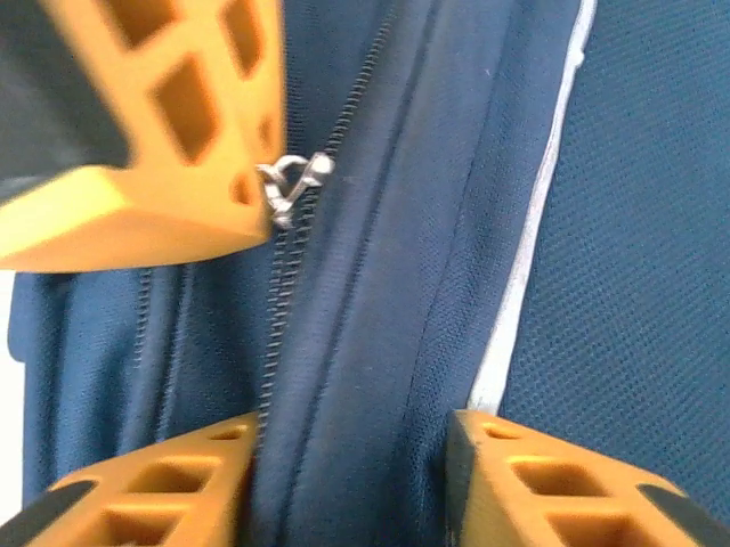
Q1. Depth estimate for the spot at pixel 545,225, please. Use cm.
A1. About 10.7 cm from the camera.

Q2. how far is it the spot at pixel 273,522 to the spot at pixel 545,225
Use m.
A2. Approximately 0.086 m.

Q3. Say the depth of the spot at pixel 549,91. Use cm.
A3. About 11.4 cm.

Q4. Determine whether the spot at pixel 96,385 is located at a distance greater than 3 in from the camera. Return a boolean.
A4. True

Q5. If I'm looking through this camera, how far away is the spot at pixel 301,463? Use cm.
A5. It's about 7.2 cm away.

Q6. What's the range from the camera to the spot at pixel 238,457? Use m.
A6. About 0.071 m.

